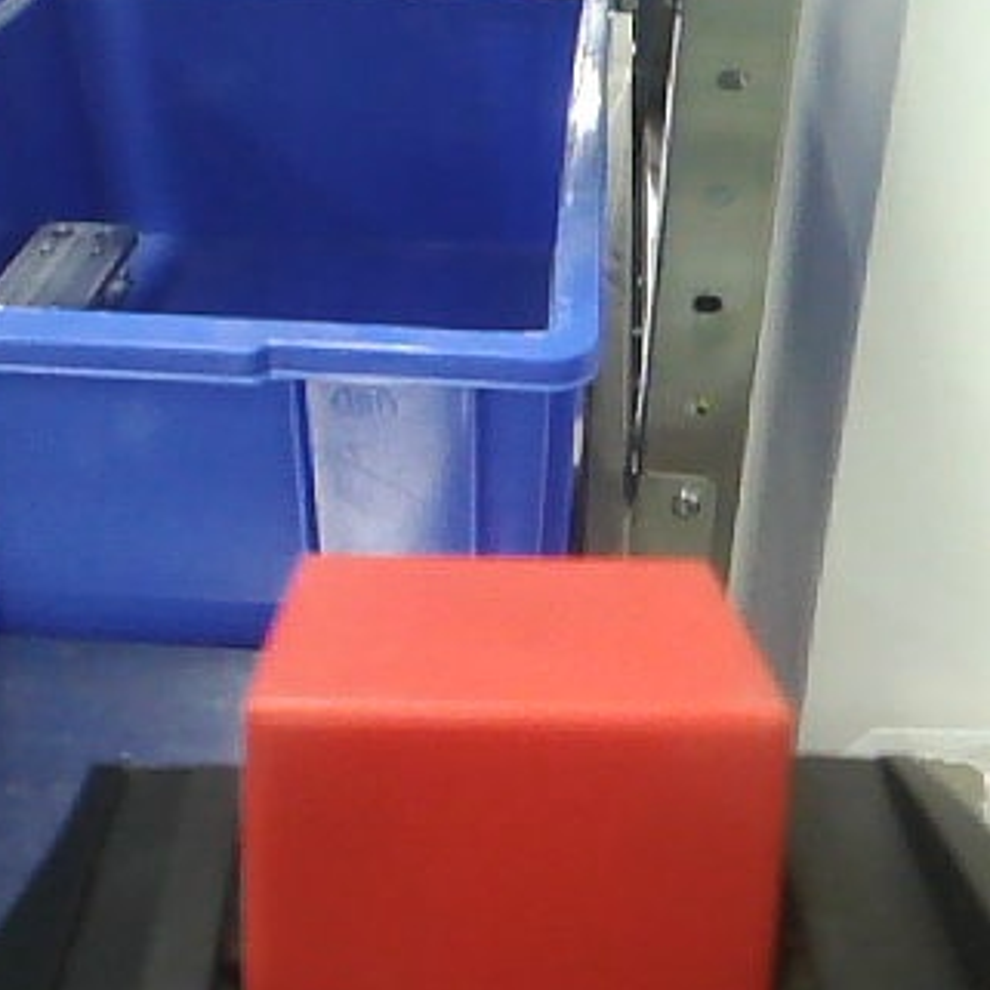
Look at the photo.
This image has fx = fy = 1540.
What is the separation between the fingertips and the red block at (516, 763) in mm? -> 36 mm
